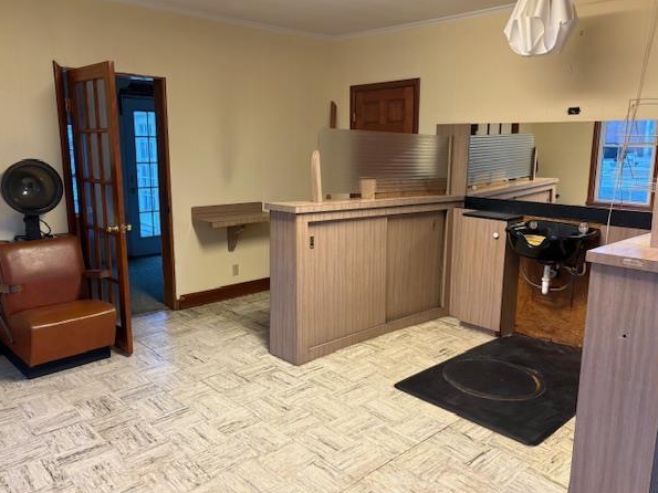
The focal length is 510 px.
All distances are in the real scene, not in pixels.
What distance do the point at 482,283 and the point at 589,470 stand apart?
2.06 meters

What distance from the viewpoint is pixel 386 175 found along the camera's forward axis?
3952mm

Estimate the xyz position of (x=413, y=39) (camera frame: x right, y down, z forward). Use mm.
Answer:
(796, -1964, 4846)

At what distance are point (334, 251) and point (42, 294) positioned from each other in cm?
205

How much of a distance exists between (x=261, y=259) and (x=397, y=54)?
2.47 metres

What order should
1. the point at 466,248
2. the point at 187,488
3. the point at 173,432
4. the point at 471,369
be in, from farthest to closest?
the point at 466,248 > the point at 471,369 > the point at 173,432 > the point at 187,488

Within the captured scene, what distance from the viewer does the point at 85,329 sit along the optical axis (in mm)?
3405

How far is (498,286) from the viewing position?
13.2ft

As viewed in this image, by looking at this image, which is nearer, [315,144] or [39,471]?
[39,471]

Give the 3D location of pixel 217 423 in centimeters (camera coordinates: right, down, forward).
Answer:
(-61, 97, 282)

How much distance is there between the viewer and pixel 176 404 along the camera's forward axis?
304 centimetres

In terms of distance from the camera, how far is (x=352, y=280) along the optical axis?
3778 millimetres

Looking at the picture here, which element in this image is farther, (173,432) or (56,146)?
(56,146)

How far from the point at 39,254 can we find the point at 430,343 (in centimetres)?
290

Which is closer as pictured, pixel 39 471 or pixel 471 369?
pixel 39 471

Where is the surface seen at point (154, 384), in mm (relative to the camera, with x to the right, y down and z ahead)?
(-1113, 877, 3299)

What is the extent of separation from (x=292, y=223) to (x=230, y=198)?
5.99 feet

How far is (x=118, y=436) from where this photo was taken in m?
2.71

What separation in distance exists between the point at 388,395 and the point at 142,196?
4.77m

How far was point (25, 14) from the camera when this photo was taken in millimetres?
3628

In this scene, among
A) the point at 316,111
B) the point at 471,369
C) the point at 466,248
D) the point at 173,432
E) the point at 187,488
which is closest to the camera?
the point at 187,488

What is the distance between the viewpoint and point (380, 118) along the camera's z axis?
17.3ft

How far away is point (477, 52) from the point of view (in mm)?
4378
